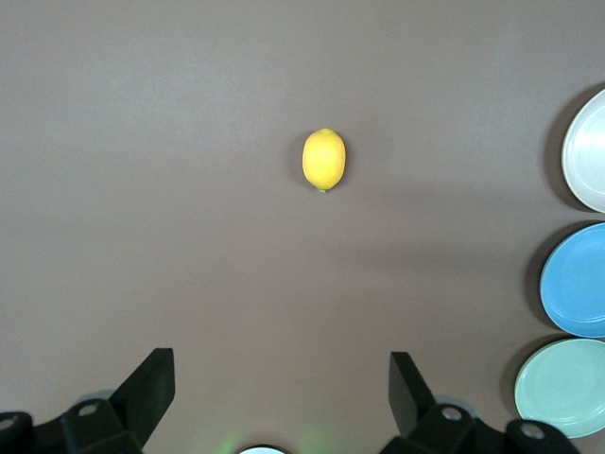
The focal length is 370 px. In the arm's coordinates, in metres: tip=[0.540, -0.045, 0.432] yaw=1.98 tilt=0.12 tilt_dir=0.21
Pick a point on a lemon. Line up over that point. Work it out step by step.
Lemon: at (324, 155)
Spot straight below the gripper: (305, 215)
Error right in the picture: about 0.030 m
Error up in the picture: about 0.094 m
Picture right, in the arm's axes = (cos(yaw), sin(yaw)) = (cos(1.98), sin(1.98)) = (-0.398, 0.917)
Picture up, in the arm's axes = (-sin(yaw), cos(yaw)) = (-0.917, -0.398)
Move = error right * picture right + error up * picture up = 0.030 * (-0.398, 0.917) + 0.094 * (-0.917, -0.398) = (-0.098, -0.010) m
Target = tip + move = (0.540, -0.045) + (-0.098, -0.010) = (0.442, -0.055) m
Distance to move = sqrt((-0.098)^2 + (-0.010)^2) = 0.099 m
Already lined up (within 0.02 m)? 0.099 >= 0.02, so no
